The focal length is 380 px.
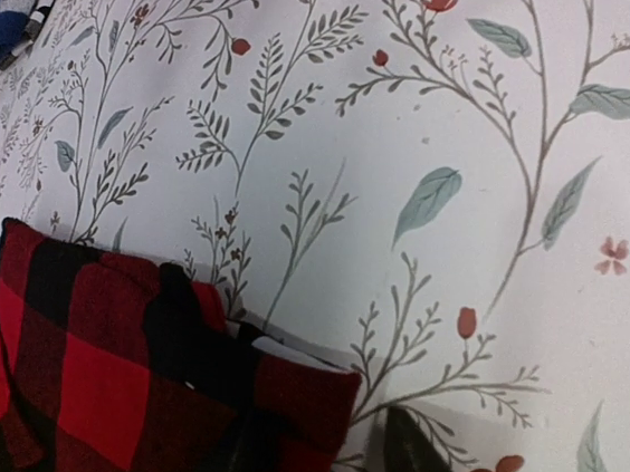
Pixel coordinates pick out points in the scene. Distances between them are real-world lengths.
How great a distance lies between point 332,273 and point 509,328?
0.05 metres

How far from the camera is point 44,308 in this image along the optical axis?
4.62 inches

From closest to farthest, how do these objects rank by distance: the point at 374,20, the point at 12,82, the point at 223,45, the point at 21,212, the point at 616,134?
the point at 616,134, the point at 374,20, the point at 223,45, the point at 21,212, the point at 12,82

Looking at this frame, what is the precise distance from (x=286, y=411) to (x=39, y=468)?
0.12 m

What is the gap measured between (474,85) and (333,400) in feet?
0.32

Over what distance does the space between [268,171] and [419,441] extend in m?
0.09

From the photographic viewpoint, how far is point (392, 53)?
114 mm

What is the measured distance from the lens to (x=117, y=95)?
0.553ft

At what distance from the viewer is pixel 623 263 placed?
0.08m

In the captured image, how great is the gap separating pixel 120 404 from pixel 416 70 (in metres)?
0.14

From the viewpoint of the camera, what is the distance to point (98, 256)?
11.9 cm

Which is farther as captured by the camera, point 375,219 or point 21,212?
point 21,212

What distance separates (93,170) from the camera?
0.542ft

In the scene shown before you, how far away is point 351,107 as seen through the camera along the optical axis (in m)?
0.12

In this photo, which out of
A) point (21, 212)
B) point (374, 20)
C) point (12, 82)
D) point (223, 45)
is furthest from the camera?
point (12, 82)

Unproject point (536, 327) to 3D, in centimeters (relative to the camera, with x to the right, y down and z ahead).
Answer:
(5.8, 2.4, 8.6)

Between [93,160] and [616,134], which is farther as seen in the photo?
[93,160]

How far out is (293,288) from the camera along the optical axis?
11.4 centimetres

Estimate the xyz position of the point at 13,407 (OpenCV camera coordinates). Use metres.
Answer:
(-0.123, 0.070, 0.111)

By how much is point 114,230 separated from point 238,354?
0.319 ft

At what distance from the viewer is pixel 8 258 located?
13.4 cm

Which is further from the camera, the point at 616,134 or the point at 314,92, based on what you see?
the point at 314,92

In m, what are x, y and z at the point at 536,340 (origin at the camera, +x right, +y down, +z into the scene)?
(0.058, 0.028, 0.085)
